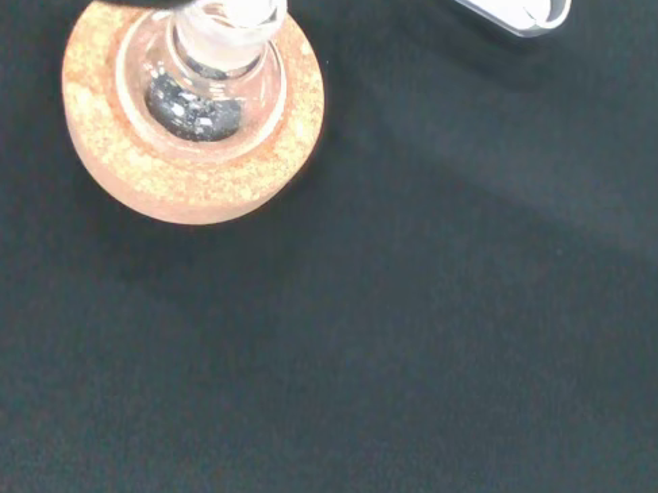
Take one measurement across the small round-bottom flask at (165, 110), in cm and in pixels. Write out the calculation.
Actual size ≈ 7.8 cm
Opposite edges: (69, 124), (322, 89)
Size in the image = √((322 − 69)² + (124 − 89)²) = 255 px
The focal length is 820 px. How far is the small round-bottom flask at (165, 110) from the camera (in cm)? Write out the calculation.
Depth = focal length × actual size ÷ size in the image = 820 × 7.8 ÷ 255 = 25.1 cm
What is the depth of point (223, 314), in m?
0.280
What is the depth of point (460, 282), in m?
0.314
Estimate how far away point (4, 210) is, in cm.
25.9
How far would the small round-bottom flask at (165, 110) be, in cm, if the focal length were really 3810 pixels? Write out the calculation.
Depth = focal length × actual size ÷ size in the image = 3810 × 7.8 ÷ 255 = 116.5 cm
